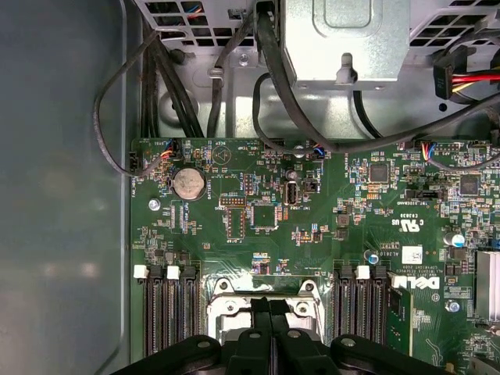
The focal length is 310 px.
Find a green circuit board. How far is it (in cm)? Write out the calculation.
Pixel: (275, 220)
Endpoints: (131, 248), (474, 260)
Apparent size = sqrt((474 - 131)**2 + (260 - 248)**2) = 343 px
Real size ~ 22.5 cm
Depth = focal length * real size / apparent size = 310 * 22.5 / 343 = 20.3 cm
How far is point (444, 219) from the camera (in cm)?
19.8
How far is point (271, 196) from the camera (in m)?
0.202
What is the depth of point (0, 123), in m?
0.104
